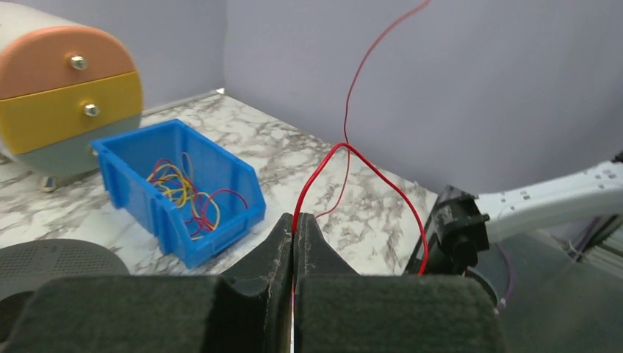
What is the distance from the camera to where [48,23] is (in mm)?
447

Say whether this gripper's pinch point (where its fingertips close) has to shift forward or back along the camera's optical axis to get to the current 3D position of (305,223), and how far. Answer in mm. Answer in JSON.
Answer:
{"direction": "back", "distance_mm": 23}

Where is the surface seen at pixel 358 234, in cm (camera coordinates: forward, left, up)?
(60.3, -8.3, -10.3)

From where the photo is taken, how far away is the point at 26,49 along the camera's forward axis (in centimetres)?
41.4

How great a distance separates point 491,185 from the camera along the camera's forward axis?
2.485 ft

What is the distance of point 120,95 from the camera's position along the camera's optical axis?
21.76 inches

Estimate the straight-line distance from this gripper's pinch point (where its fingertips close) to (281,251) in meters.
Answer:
0.054

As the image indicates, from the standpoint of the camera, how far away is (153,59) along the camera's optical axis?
777mm

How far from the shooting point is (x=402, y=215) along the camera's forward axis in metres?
0.681

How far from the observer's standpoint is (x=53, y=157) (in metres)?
0.493

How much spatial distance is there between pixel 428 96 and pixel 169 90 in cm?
67.5

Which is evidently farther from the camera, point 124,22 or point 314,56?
point 314,56

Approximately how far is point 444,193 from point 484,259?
207 millimetres

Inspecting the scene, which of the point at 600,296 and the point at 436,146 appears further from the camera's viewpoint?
the point at 436,146

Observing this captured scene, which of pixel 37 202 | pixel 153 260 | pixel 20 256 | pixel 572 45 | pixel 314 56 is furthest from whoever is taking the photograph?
pixel 314 56

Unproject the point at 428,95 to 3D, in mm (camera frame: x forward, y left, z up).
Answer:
(742, -268, 197)

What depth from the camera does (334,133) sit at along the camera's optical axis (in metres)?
0.906

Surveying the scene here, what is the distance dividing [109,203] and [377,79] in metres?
0.631

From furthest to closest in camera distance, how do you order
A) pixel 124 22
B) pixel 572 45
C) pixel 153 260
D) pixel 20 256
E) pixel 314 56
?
pixel 314 56 > pixel 124 22 > pixel 572 45 > pixel 153 260 > pixel 20 256

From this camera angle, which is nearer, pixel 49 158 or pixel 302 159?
pixel 49 158

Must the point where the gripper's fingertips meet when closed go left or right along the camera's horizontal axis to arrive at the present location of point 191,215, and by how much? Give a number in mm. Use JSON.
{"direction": "left", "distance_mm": 204}

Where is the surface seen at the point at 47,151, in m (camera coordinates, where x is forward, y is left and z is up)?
(0.482, 0.409, 0.044)

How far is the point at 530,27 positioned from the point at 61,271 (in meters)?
0.835

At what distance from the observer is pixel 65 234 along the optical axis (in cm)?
46.9

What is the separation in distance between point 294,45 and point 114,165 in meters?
0.575

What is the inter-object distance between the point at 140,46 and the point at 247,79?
315 millimetres

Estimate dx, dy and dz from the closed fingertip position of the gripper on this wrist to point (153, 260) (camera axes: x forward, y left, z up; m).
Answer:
(0.316, 0.230, -0.099)
